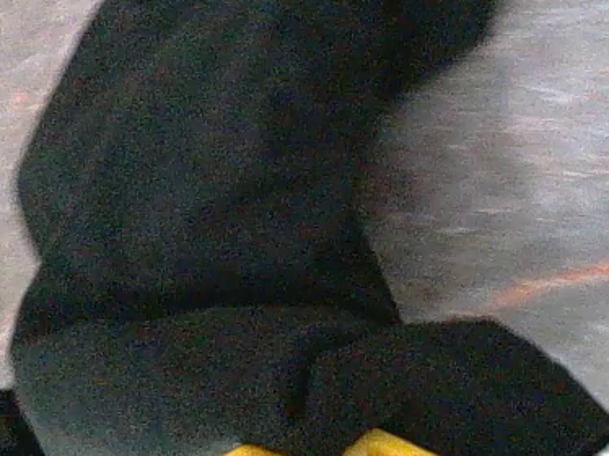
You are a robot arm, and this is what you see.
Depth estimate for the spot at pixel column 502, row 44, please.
0.218 meters or so.

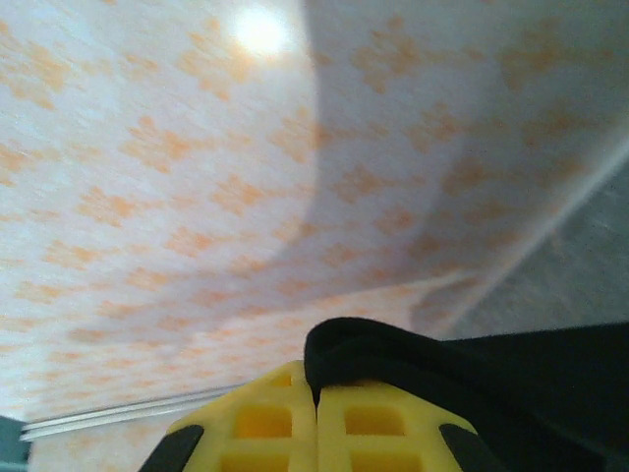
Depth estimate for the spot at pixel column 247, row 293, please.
0.556 meters or so.

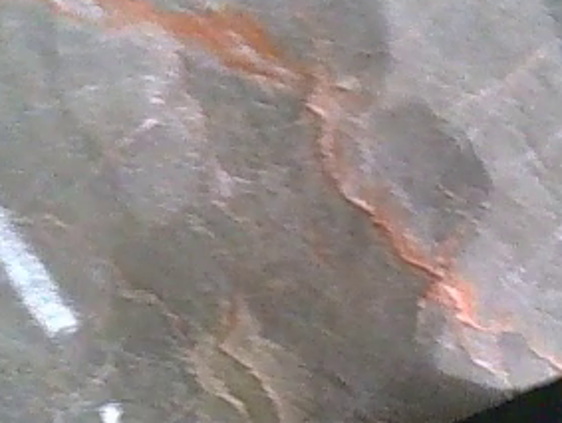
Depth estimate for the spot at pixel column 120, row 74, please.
0.116 meters or so.

